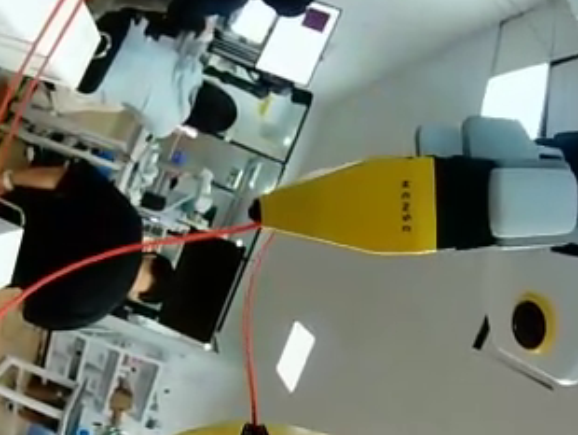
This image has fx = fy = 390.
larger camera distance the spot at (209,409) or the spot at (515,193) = the spot at (209,409)
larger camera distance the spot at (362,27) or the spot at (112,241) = the spot at (362,27)
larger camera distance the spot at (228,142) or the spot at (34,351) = the spot at (228,142)
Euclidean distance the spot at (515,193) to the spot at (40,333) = 461 cm
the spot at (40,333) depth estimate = 356 cm
